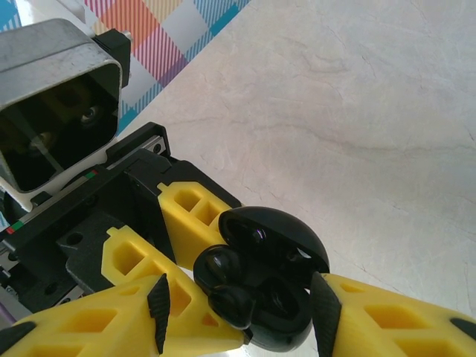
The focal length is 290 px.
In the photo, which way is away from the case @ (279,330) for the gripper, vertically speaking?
up
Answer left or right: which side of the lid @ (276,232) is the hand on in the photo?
left
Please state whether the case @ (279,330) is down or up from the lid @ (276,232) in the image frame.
down
